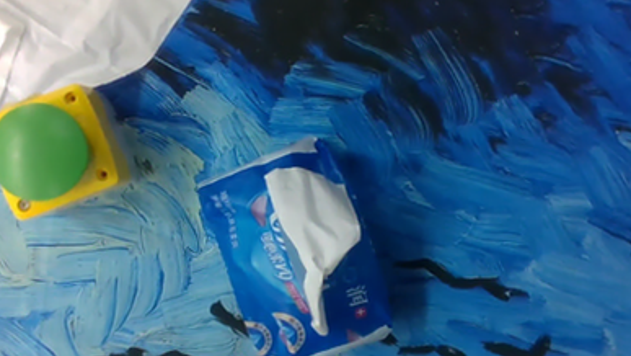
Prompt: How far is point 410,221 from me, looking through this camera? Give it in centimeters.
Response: 53.3 cm.

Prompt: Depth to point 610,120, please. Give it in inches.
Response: 21.1 in.

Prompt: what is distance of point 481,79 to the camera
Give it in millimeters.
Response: 534 mm.

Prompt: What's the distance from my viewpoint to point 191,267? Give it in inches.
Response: 20.8 in.

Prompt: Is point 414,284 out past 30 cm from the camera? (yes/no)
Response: Yes.

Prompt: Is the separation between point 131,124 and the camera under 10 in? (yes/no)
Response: No.

